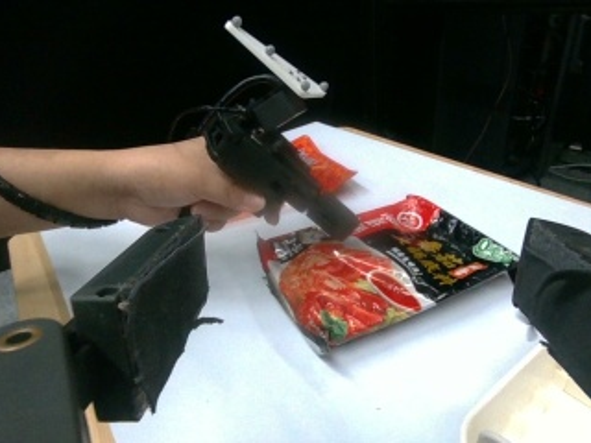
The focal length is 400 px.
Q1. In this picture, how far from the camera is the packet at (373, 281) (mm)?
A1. 314

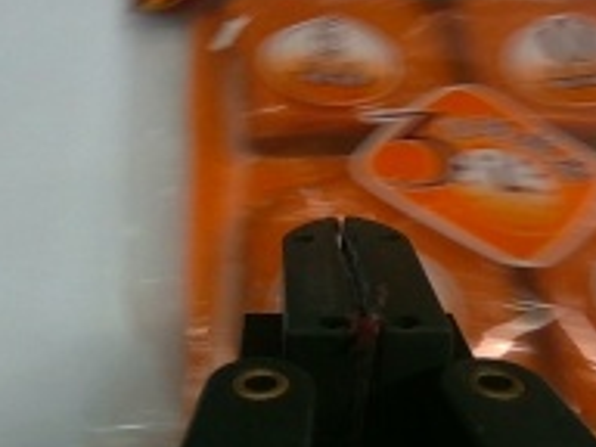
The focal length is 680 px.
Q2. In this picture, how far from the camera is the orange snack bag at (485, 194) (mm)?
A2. 156

